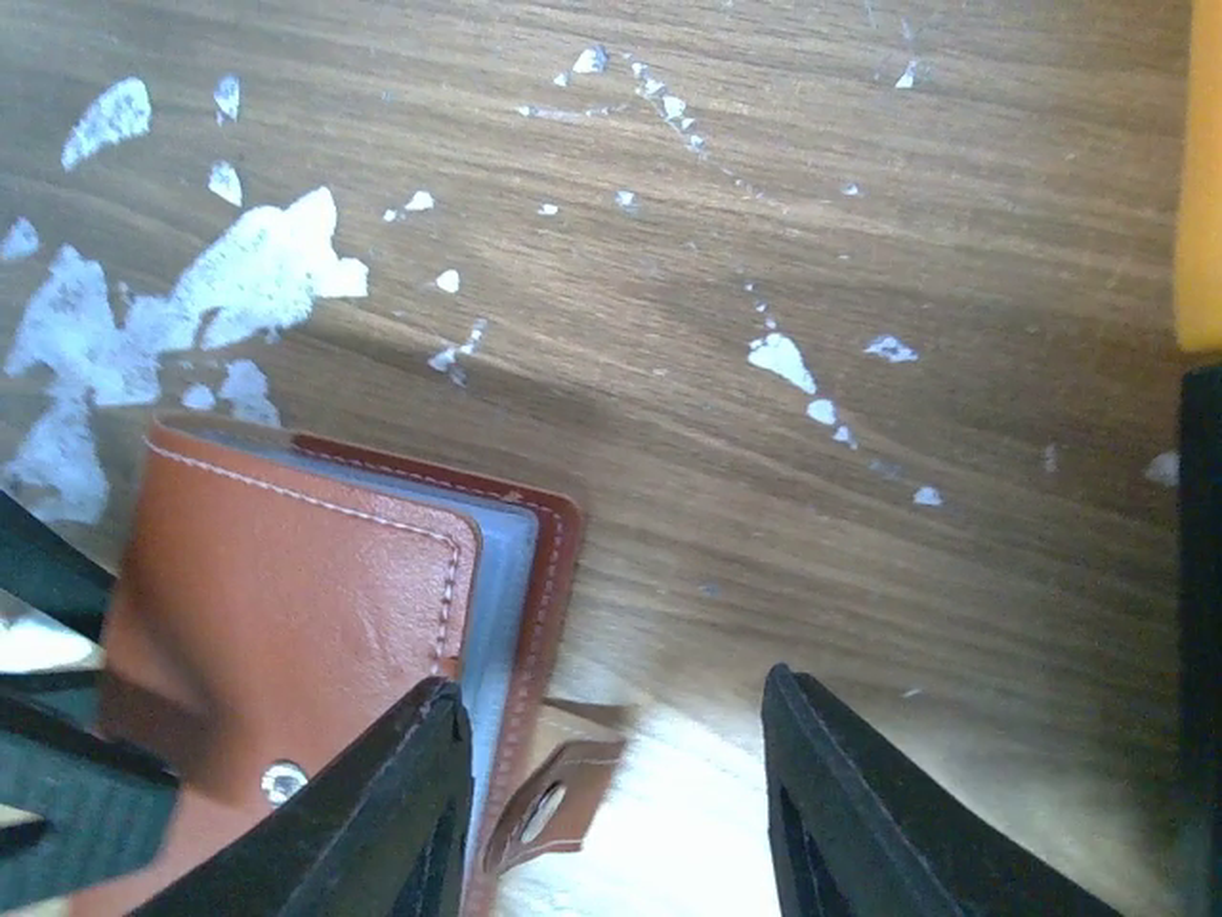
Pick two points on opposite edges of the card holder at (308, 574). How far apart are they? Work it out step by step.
True span ≈ 9.0 cm
Edges: (108, 661), (607, 718)
Apparent span = sqrt((607 - 108)^2 + (718 - 661)^2) = 502 px
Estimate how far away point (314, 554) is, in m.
0.113
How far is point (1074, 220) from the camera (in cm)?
12.6
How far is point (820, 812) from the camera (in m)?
0.079
